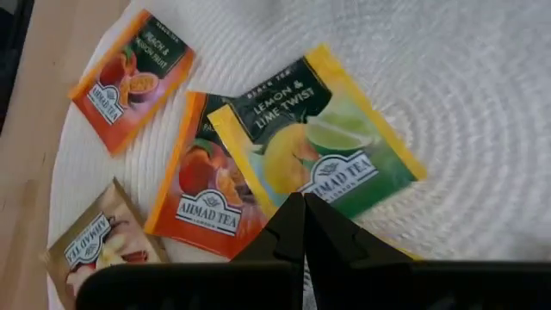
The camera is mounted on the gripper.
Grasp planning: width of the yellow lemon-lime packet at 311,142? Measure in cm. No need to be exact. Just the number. 6
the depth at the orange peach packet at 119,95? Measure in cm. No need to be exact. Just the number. 16
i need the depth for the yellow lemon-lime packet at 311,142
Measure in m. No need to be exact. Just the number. 0.12
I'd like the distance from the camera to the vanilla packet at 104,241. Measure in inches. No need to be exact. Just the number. 6
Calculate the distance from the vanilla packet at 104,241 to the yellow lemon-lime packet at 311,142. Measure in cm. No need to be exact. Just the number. 12
